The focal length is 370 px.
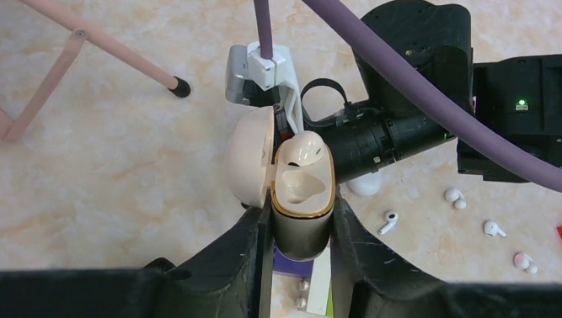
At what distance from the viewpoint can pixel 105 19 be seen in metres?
0.449

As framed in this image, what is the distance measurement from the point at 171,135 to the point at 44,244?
0.159 m

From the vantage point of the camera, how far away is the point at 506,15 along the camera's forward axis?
1.931 feet

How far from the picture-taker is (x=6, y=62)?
40.8 centimetres

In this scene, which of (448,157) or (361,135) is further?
(448,157)

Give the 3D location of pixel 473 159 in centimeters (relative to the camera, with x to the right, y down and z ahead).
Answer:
(13.2, 0.0, 24.1)

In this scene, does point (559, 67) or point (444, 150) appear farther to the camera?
point (444, 150)

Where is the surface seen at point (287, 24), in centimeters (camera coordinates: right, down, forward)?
(1.0, -18.3, 49.5)

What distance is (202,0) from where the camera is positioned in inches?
19.09

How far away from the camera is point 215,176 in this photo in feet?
1.320

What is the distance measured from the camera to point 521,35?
57.7 centimetres

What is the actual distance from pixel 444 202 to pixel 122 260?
36.7 centimetres

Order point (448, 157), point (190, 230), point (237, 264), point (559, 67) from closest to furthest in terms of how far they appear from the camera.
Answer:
point (237, 264)
point (559, 67)
point (190, 230)
point (448, 157)

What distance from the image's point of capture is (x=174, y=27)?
0.462 meters

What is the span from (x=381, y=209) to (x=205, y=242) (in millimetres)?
202

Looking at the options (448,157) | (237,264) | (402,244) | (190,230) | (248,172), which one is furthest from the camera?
(448,157)

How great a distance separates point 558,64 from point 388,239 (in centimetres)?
24.7

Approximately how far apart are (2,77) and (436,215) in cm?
51.0

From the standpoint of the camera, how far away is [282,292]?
37.1 centimetres

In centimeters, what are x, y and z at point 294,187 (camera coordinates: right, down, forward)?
(0.5, 1.0, 12.5)

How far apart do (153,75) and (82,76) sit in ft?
0.356

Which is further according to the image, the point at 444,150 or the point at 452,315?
the point at 444,150

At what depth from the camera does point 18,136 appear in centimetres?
35.4
